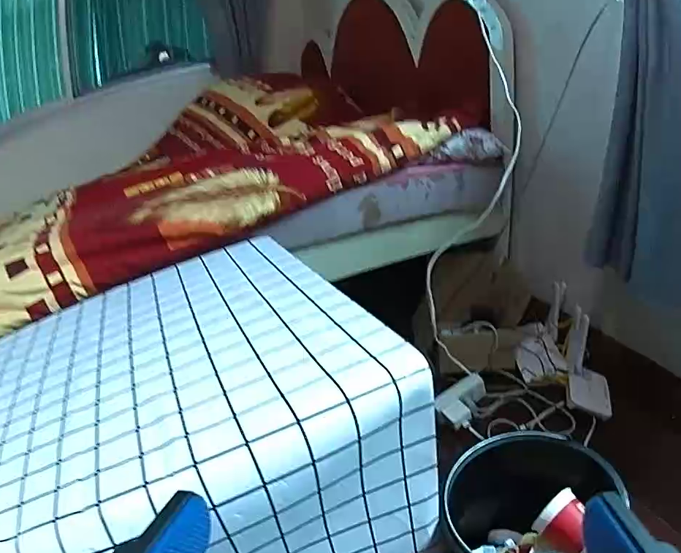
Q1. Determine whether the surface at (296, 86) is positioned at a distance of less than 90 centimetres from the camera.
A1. No

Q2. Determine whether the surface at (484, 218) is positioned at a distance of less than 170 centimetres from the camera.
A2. Yes

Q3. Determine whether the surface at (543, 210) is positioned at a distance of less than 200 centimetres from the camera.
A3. Yes

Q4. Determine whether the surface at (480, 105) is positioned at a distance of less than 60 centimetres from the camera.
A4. No

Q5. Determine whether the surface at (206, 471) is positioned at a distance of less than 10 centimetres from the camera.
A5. No

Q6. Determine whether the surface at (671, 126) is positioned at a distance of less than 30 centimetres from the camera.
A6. No

